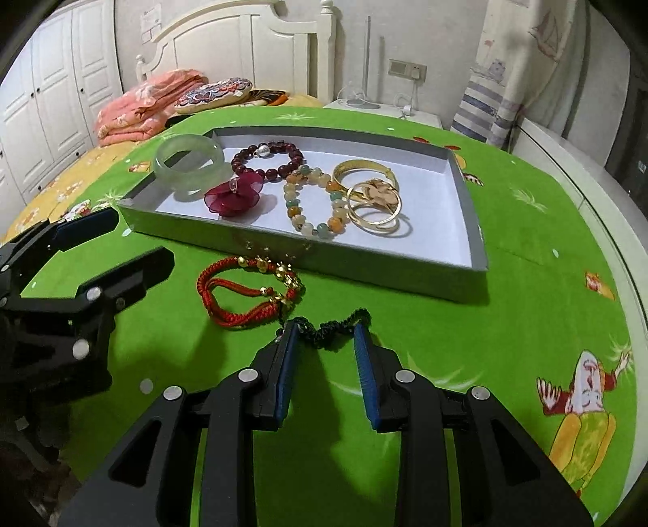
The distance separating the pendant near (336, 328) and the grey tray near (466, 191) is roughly 0.149 meters.
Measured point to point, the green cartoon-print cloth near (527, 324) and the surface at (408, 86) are 1.212 meters apart.
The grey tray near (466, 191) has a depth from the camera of 0.172 meters.
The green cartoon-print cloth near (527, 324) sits 0.127 meters from the camera.
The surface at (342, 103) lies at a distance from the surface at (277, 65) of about 0.431 meters.
